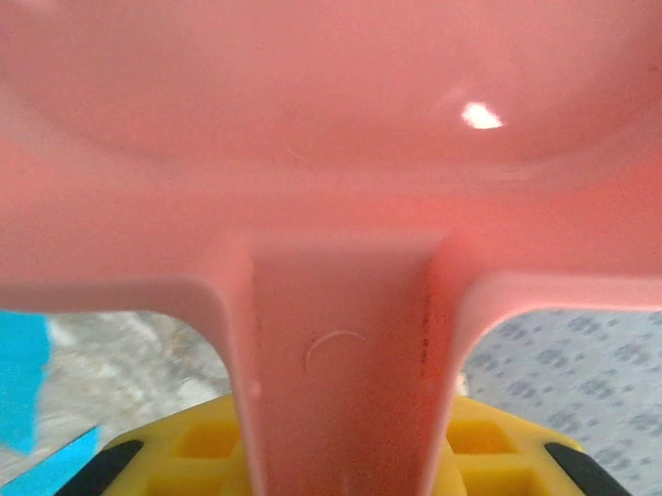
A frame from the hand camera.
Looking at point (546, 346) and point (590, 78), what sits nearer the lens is point (590, 78).
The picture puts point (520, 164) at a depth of 6.7 cm.
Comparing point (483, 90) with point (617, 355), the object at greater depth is point (617, 355).
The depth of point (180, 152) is 7.2 cm.
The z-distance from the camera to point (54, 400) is 32.4 cm.
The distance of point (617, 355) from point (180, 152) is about 85.9 cm.
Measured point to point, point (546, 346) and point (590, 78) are 83.4 cm apart.
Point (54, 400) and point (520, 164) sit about 38.9 cm from each other.
